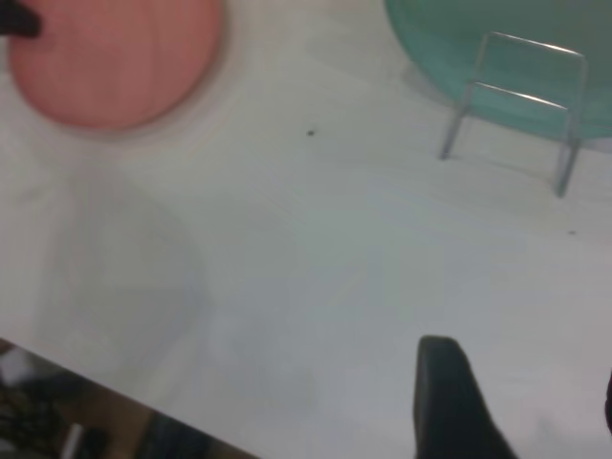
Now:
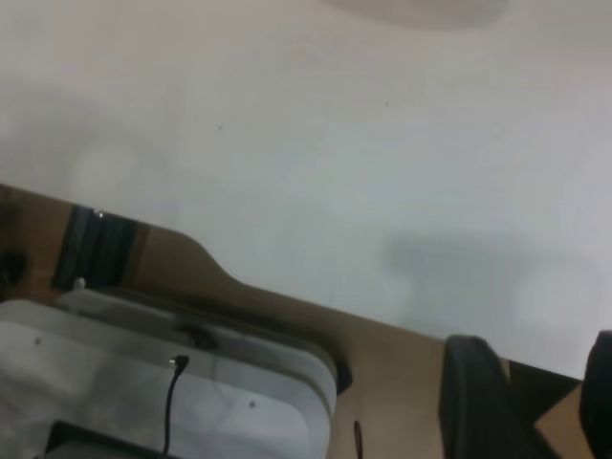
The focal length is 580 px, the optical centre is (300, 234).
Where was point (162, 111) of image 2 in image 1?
[263, 324]
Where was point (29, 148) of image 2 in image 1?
[127, 350]
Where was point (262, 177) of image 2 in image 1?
[362, 408]
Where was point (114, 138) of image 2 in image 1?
[211, 348]
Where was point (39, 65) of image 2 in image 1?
[153, 269]
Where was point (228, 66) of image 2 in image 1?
[335, 285]
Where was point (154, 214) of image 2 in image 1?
[239, 437]
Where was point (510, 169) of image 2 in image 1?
out of view
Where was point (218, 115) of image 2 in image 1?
[320, 334]
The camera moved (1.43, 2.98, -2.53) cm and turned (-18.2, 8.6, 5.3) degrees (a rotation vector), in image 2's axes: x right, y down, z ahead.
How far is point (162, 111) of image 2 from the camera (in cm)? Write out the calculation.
Same point in image 1: (263, 324)
Lens distortion: small
Without the rotation = (263, 324) rotated by (18.2, -8.6, -5.3) degrees = (173, 145)
Disparity in y = 145 - 111 = 34 px
Pixels from centre = 145 - 234 = -89 px
Depth = (focal length * move down - pixels from centre * move ahead) / disparity = (580 * 2.98 - (-89) * (-2.53)) / 34 = (1728.4 - 225.17) / 34 = 1503.23 / 34 = 44.2 cm
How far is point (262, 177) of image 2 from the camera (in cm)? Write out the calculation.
Same point in image 1: (362, 408)
Lens distortion: small
Without the rotation = (362, 408) rotated by (18.2, -8.6, -5.3) degrees = (280, 216)
Disparity in y = 216 - 177 = 39 px
Pixels from centre = 216 - 234 = -18 px
Depth = (focal length * move down - pixels from centre * move ahead) / disparity = (580 * 2.98 - (-18) * (-2.53)) / 39 = (1728.4 - 45.54) / 39 = 1682.86 / 39 = 43.2 cm
